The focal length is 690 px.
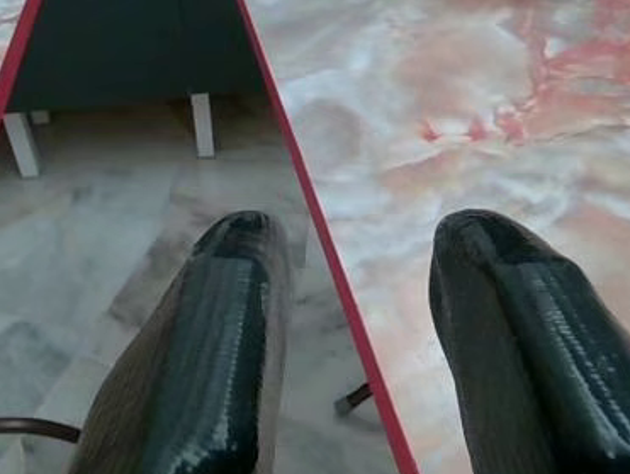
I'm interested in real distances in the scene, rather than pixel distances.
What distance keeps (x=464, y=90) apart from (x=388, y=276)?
0.494 ft

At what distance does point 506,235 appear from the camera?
0.289 ft

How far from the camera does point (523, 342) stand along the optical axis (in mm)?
69

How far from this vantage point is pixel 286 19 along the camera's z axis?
442 millimetres

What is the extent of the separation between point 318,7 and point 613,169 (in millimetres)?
240

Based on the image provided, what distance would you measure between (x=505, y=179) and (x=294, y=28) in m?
0.199

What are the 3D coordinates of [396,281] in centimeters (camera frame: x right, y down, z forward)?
(3.0, 1.6, 25.0)

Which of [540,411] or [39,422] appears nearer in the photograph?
[540,411]

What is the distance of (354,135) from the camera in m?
0.328

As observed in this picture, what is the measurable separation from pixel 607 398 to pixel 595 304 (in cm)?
1.3

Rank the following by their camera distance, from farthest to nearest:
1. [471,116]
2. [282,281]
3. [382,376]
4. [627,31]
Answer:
1. [627,31]
2. [471,116]
3. [382,376]
4. [282,281]

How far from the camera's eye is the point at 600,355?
0.215ft

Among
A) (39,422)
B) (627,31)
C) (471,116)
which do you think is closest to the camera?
(471,116)

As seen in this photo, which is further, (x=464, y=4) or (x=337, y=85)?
(x=464, y=4)

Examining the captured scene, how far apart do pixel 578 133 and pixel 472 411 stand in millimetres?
269

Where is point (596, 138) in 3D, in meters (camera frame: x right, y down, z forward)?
(0.134, -0.047, 0.320)

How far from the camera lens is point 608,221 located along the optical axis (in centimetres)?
27.3

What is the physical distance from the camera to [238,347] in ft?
0.216

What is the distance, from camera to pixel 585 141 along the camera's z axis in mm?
318

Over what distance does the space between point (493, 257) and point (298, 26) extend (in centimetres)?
38.0

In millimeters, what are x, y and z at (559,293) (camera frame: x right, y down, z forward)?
(26, 6, 73)

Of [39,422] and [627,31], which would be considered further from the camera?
[39,422]

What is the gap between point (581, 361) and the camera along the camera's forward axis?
0.065 m
